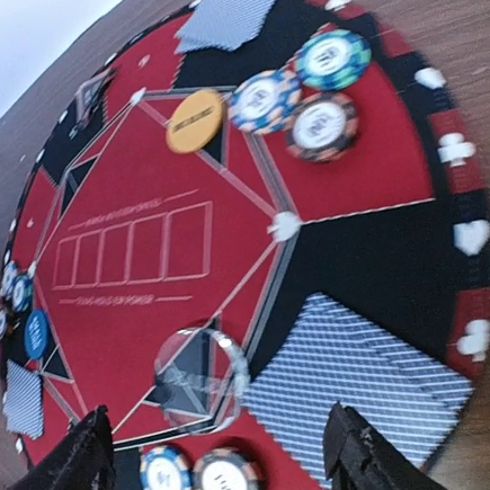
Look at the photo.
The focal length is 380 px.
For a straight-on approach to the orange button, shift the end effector 16 mm to the left and 50 mm up.
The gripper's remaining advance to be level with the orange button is 203 mm.
